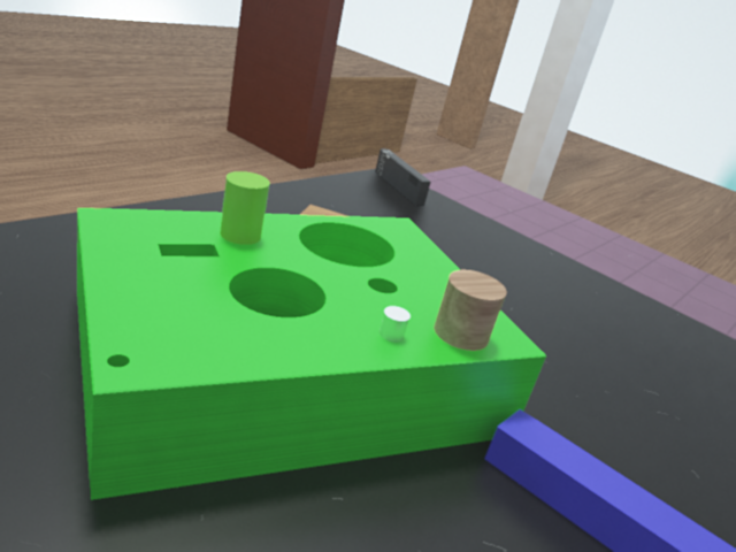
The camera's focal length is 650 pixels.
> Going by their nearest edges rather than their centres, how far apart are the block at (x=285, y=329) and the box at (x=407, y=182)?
0.160 m
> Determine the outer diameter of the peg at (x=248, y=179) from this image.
0.021 m
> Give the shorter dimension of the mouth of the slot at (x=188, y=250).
0.013 m
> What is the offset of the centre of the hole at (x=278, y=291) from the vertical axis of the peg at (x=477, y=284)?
0.086 m
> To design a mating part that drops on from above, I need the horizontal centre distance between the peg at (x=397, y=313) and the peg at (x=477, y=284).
0.035 m
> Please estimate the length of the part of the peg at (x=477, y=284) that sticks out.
0.026 m
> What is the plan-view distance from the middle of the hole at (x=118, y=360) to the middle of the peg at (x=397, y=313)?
0.112 m
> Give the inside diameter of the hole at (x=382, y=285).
0.016 m
